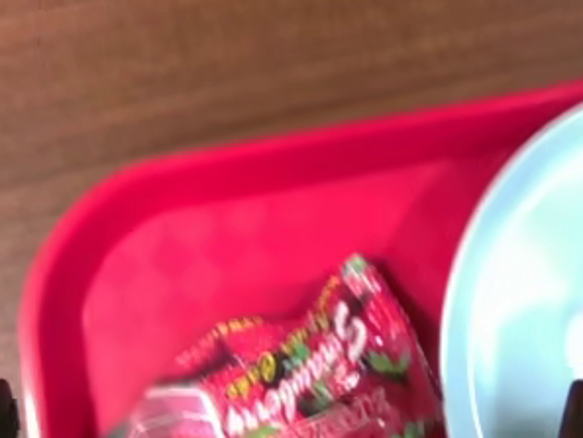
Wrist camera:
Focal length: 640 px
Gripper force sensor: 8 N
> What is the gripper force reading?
8 N
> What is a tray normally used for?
Carrying or holding items
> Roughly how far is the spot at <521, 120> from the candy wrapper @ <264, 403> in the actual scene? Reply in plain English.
roughly 11.9 cm
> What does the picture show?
A red tray on a brown wood-look surface holds a crumpled strawberry-themed wrapper and a round pale blue dish.
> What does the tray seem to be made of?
Plastic
